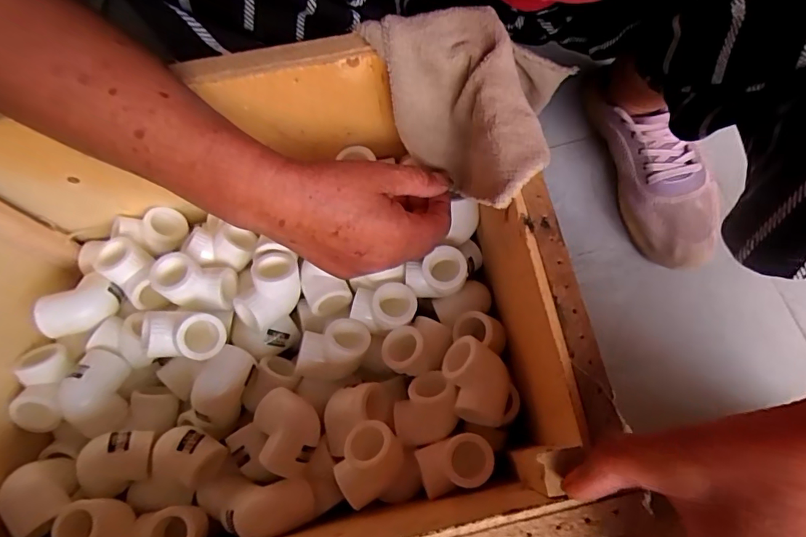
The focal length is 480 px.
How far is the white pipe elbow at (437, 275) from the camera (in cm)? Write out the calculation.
Edge pixels: (405, 271), (468, 271)
True size ≈ 5.0 cm
Size in the image = 468 - 405 = 63 px
Distance = focal length × true size / size in the image = 480 × 5.0 / 63 = 38.1 cm
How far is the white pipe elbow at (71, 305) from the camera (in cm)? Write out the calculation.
Edge pixels: (37, 328), (116, 289)
True size ≈ 7.2 cm
Size in the image = √((116 - 37)² + (328 - 289)²) = 88 px
Distance = focal length × true size / size in the image = 480 × 7.2 / 88 = 39.3 cm
